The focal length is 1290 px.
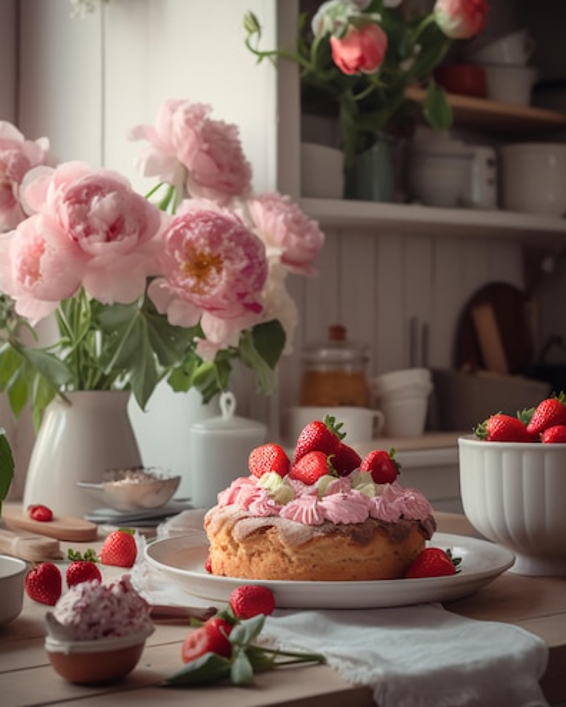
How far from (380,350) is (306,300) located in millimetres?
205

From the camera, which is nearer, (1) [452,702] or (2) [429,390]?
(1) [452,702]

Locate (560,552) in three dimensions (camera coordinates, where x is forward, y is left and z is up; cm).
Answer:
(125, -27, -19)

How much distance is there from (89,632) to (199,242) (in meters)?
0.78

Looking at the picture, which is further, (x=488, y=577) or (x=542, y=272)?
(x=542, y=272)

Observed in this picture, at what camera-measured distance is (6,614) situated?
104 cm

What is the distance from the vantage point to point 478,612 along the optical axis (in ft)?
3.61

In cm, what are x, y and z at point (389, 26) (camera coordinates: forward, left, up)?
(220, -18, 56)

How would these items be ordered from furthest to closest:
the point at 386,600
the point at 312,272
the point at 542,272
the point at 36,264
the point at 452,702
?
the point at 542,272, the point at 312,272, the point at 36,264, the point at 386,600, the point at 452,702

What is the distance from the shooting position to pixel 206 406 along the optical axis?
2066mm

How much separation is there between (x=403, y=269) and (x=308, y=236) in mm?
720

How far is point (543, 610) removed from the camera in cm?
111

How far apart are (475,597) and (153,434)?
109 centimetres

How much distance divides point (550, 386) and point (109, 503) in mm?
1225

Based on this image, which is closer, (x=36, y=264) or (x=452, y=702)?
(x=452, y=702)

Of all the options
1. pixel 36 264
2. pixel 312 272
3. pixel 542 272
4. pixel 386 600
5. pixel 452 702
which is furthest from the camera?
pixel 542 272

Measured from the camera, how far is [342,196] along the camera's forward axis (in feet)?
7.27

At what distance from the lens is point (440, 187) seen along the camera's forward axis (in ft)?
7.96

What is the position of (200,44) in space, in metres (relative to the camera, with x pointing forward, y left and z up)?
(2.12, 0.14, 0.51)

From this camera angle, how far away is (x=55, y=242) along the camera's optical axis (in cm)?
156

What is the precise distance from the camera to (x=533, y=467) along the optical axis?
122 centimetres

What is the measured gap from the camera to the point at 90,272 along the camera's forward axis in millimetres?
1578

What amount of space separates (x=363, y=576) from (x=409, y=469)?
107 cm
